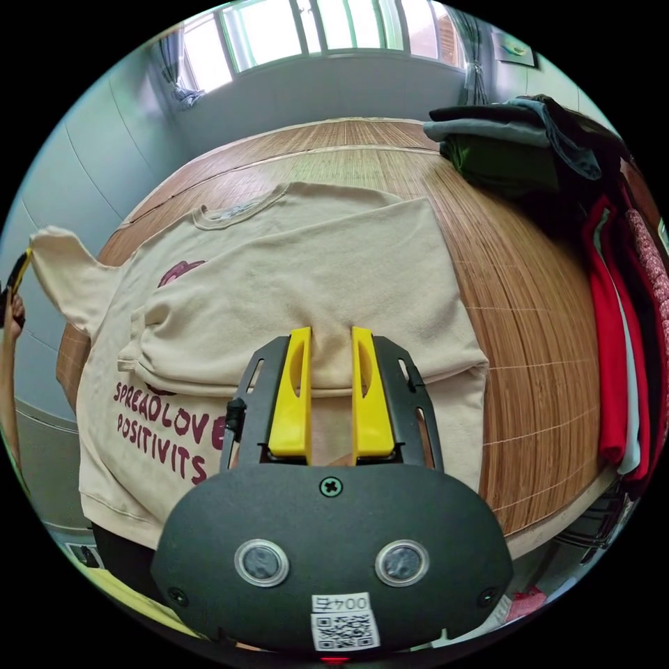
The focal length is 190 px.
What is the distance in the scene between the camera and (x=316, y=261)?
0.250 meters

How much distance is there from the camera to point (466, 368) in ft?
0.564

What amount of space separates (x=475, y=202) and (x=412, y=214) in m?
0.212

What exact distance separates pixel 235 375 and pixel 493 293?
0.344 meters

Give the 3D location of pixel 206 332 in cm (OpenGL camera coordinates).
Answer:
(-16.3, 1.1, -21.5)

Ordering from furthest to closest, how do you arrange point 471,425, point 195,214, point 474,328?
point 195,214 → point 474,328 → point 471,425

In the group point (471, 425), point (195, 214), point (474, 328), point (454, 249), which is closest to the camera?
point (471, 425)

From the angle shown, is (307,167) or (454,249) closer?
(454,249)

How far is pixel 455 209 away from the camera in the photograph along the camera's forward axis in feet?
0.961

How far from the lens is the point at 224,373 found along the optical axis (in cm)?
19.2

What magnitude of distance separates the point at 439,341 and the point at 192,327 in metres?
0.299

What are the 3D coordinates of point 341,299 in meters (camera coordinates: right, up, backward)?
(0.007, 0.049, -0.221)

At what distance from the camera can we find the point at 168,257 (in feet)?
1.035

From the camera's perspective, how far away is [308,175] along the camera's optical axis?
15.21 inches

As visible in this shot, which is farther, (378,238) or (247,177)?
(247,177)

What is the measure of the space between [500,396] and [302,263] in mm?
298

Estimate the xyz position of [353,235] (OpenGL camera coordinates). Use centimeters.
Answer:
(2.6, 15.5, -26.3)

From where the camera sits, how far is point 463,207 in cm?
29.5

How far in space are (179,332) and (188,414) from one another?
11.1 cm

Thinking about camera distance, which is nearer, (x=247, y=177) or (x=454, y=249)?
(x=454, y=249)

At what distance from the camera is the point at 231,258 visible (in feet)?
0.891

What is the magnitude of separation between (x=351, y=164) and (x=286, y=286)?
0.441 meters

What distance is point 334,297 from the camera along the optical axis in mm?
224
